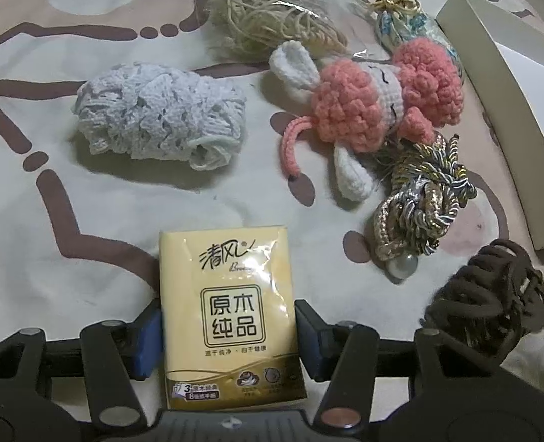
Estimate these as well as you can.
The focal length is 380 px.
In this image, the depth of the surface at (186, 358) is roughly 0.120 m.
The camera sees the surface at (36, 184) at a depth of 0.155 m.
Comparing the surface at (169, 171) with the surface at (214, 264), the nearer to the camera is the surface at (214, 264).
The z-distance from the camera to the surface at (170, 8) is 0.225 m.
